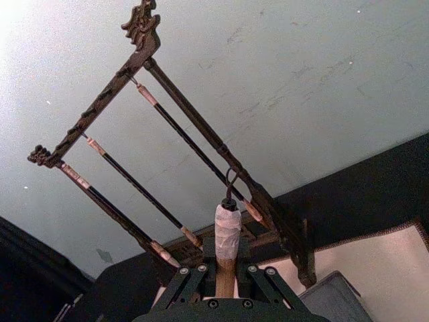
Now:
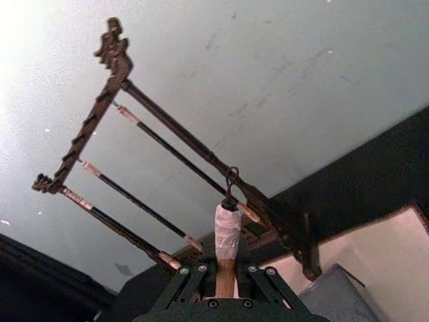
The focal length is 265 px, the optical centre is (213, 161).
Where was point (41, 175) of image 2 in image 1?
[40, 146]
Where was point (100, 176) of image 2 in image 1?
[104, 154]
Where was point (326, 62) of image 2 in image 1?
[344, 72]
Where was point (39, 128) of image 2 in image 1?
[40, 99]
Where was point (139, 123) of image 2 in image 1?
[156, 104]
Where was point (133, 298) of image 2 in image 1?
[111, 286]
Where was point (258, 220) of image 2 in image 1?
[260, 219]
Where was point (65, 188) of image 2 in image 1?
[63, 163]
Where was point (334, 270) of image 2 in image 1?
[334, 276]
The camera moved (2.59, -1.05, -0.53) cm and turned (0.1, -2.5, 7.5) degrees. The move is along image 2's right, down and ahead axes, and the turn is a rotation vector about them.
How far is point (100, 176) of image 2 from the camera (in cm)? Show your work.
Match in image 1: (104, 154)
Lens distortion: small
Without the rotation = (104, 154) rotated by (-0.1, 2.5, -7.5) degrees = (117, 168)
Disparity in x = 117 - 100 = 17 px
Pixels from centre = 117 - 213 = -96 px
Depth = (focal length × move right - pixels from centre × move ahead) / disparity = (265 × 2.59 - (-96) × (-0.53)) / 17 = (686.35 - 50.88) / 17 = 635.47 / 17 = 37.4 cm
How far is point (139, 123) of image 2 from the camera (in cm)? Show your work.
Match in image 1: (156, 104)
Lens distortion: small
Without the rotation = (156, 104) rotated by (-0.1, 2.5, -7.5) degrees = (161, 112)
Disparity in x = 161 - 139 = 22 px
Pixels from centre = 161 - 213 = -52 px
Depth = (focal length × move right - pixels from centre × move ahead) / disparity = (265 × 2.59 - (-52) × (-0.53)) / 22 = (686.35 - 27.56) / 22 = 658.79 / 22 = 29.9 cm
